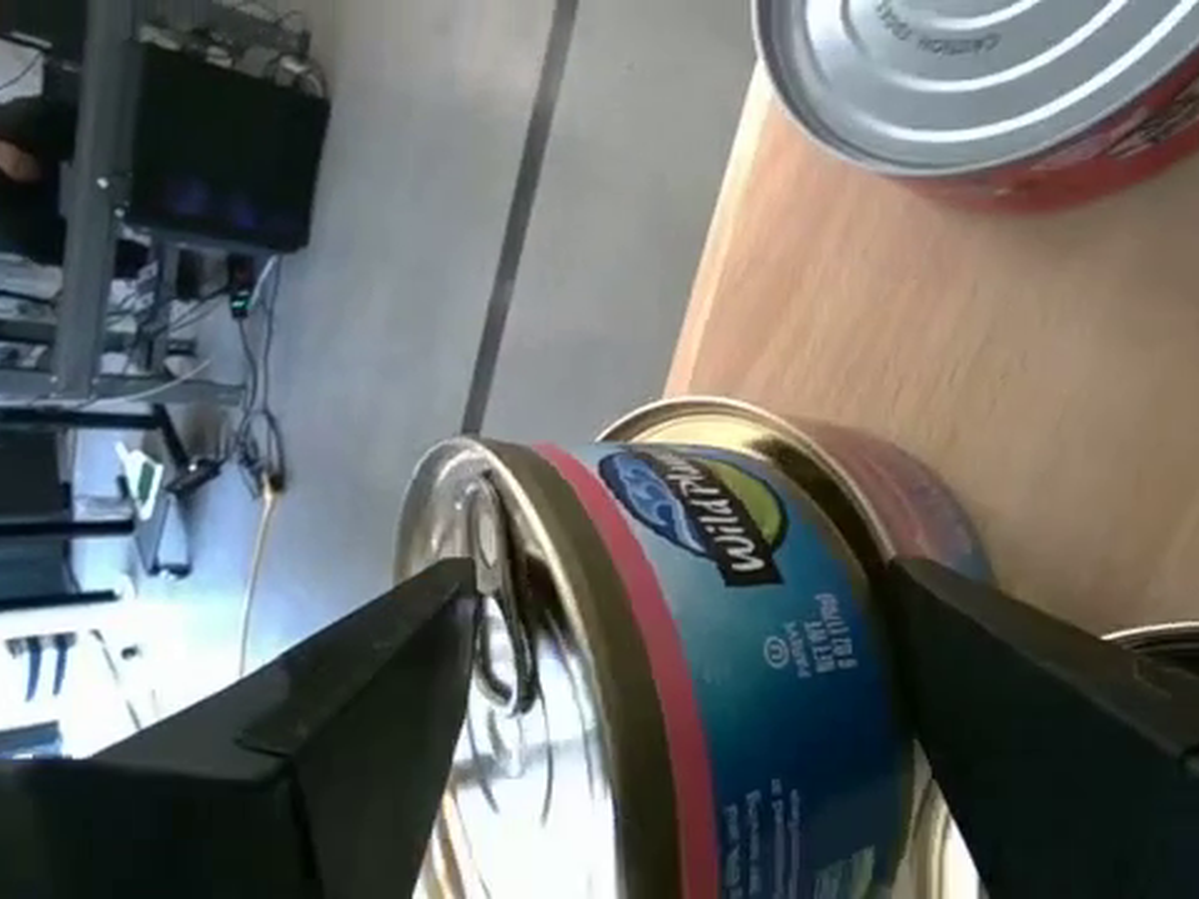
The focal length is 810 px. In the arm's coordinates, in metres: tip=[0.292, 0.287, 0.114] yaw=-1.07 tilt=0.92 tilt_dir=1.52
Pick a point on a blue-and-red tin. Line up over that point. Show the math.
Blue-and-red tin: pixel (685, 623)
Where the gripper would land: (692, 599)
Gap right in the image ≈ 0.011 m
Gap up in the image ≈ -0.001 m
Image right, in the arm's axes = (cos(yaw), sin(yaw)) = (cos(-1.07), sin(-1.07)) = (0.480, -0.877)
Image up, in the arm's axes = (-sin(yaw), cos(yaw)) = (0.877, 0.480)
Move = gap right × image right + gap up × image up = 0.011 × (0.480, -0.877) + (-0.001) × (0.877, 0.480) = (0.004, -0.010) m
New position = tip + move = (0.292, 0.287) + (0.004, -0.010) = (0.296, 0.277) m
Length of the move = √(0.004² + (-0.010)²) = 0.011 m
Lined up before moving (within 0.02 m)? 0.011 < 0.02, so yes
